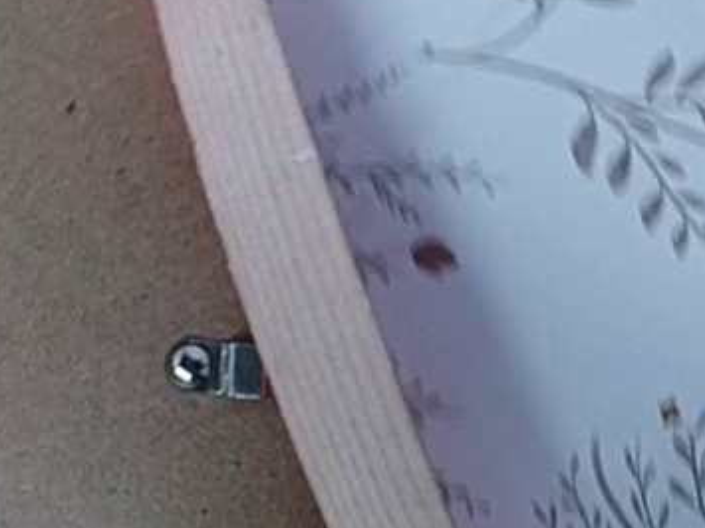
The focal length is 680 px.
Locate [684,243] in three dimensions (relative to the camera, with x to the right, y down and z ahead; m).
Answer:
(0.056, -0.004, 0.106)

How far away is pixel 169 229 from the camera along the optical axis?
99mm

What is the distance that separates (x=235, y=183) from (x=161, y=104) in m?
0.023

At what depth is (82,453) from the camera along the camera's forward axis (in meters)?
0.096

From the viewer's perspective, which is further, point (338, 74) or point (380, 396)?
point (338, 74)

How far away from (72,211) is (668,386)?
0.100 metres

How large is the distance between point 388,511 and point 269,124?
0.053 meters

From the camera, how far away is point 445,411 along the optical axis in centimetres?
10.5

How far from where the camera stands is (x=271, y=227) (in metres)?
0.088

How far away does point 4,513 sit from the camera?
0.095 meters

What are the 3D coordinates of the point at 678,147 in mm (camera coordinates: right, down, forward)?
(56, -21, 107)

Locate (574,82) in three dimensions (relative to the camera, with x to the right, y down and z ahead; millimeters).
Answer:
(38, -32, 110)

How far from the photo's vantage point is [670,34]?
0.360ft

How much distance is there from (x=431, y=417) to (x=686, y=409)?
0.143 feet

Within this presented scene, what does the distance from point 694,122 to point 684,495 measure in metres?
0.066

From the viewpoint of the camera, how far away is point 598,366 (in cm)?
10.5

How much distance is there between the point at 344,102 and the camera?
112 mm

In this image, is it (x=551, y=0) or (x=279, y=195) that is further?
(x=551, y=0)

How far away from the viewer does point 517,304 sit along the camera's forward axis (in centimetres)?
10.7

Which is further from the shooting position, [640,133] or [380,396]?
[640,133]

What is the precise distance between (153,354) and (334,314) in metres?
0.030
